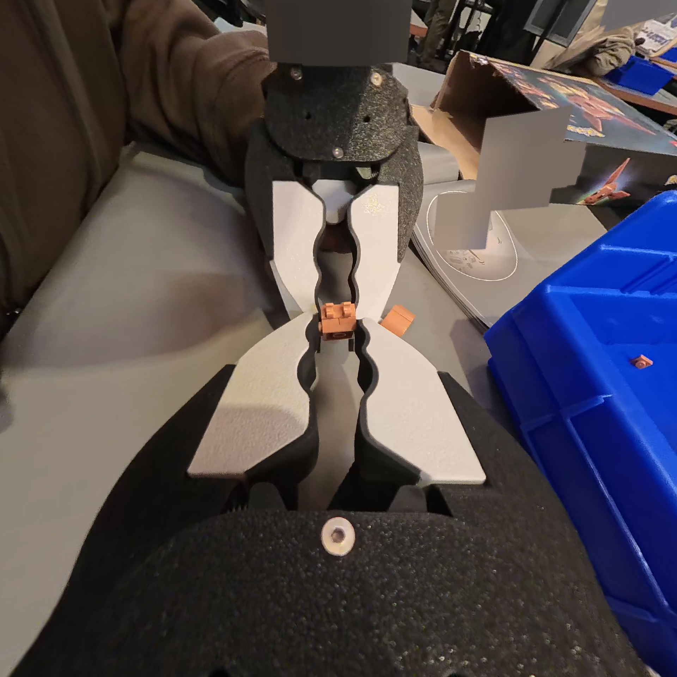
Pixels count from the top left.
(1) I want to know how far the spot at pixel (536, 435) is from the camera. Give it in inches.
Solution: 6.1 in
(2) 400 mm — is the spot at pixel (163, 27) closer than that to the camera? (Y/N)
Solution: Y
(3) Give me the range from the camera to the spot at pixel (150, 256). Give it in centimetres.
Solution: 20.8 cm
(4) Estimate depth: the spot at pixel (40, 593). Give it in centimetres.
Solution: 11.1 cm
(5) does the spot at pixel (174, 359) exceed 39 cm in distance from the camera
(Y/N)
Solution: N
